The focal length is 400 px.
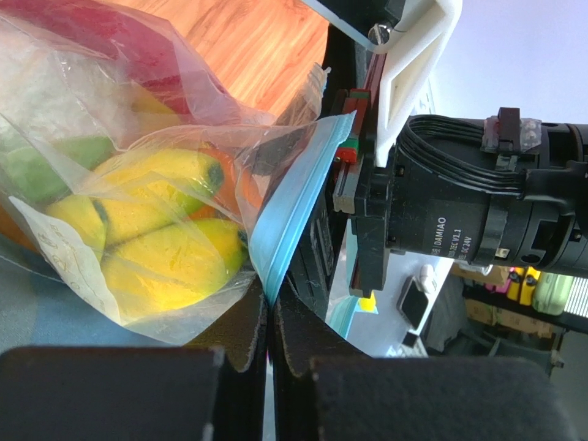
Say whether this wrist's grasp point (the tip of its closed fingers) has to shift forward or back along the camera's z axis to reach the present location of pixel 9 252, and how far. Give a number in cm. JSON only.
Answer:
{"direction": "forward", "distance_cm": 4.3}

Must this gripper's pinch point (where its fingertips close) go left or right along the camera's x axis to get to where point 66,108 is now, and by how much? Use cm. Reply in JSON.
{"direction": "left", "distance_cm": 10.1}

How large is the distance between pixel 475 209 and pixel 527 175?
0.064 ft

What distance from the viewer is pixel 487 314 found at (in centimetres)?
427.1

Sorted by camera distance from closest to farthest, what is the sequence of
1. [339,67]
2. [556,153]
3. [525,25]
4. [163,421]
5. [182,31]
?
1. [163,421]
2. [556,153]
3. [339,67]
4. [182,31]
5. [525,25]

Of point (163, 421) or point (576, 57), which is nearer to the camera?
point (163, 421)

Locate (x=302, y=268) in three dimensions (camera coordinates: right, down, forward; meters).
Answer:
(0.003, 0.016, 0.134)

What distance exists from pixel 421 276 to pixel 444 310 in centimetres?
325.3

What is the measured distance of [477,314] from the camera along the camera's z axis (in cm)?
430.7

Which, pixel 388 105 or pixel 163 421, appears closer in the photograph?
pixel 163 421

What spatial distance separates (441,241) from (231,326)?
3.78 inches

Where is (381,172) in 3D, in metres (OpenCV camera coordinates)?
(0.029, -0.016, 0.137)

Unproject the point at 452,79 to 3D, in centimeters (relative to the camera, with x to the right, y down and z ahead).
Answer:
(25.8, -23.1, 66.3)

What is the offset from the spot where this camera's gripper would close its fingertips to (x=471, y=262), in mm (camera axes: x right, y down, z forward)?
(77, -4, 7)

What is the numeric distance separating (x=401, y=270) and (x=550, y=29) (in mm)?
427

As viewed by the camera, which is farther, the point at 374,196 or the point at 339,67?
the point at 339,67

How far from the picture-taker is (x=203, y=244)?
0.519 ft

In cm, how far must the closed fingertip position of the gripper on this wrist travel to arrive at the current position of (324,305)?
2.4

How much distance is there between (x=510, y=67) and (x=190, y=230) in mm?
615

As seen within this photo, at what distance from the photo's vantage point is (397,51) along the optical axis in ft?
0.361

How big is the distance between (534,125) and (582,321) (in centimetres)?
447.0

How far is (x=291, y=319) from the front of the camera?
0.095 meters

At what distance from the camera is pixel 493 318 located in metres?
4.250

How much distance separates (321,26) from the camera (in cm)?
44.5

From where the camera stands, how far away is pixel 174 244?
6.29 inches

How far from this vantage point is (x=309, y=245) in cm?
12.8

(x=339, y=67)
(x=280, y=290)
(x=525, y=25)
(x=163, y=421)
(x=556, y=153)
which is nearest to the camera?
(x=163, y=421)
